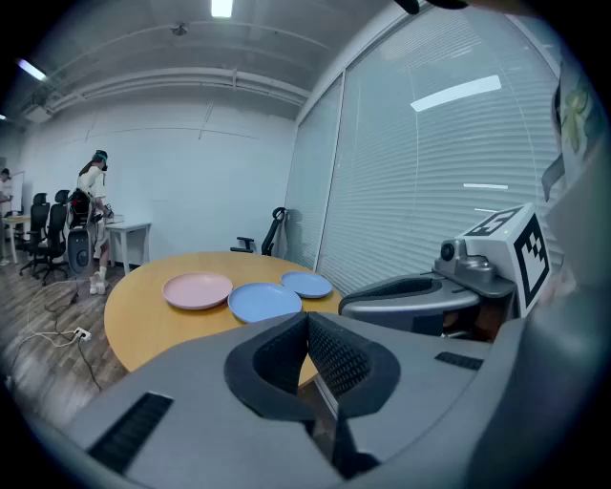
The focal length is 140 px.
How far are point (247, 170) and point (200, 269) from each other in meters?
1.73

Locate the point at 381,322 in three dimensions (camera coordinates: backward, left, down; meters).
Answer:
(-0.086, -0.053, 0.055)

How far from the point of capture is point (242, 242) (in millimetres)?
2037

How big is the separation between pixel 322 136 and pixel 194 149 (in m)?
1.79

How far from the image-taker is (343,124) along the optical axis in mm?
802

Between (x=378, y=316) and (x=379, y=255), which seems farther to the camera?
(x=379, y=255)

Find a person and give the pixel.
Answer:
[93, 196]

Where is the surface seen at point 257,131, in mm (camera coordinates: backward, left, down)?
(-1776, 703, -1660)

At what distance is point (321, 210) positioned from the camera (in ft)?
3.46

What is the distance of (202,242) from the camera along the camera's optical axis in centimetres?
182.3

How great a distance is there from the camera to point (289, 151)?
1976mm

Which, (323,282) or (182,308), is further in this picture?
(323,282)

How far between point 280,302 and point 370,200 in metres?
0.58

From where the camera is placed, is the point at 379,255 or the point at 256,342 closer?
the point at 256,342

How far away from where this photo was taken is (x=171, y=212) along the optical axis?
157.1cm

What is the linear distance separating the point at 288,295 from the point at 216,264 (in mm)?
482

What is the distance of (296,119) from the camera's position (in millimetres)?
1918

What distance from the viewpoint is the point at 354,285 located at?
673 millimetres
